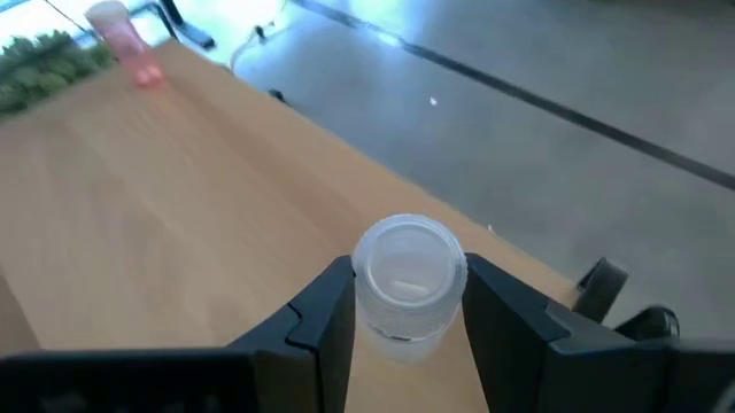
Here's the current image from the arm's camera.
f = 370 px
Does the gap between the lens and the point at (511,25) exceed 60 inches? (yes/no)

yes

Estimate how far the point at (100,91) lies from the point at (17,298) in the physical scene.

7.2 inches

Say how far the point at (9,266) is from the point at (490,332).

10.6 inches

